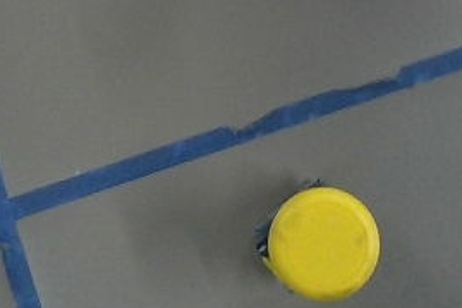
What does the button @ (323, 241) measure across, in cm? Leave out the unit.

3.9

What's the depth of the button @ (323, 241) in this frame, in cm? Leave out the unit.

27.5

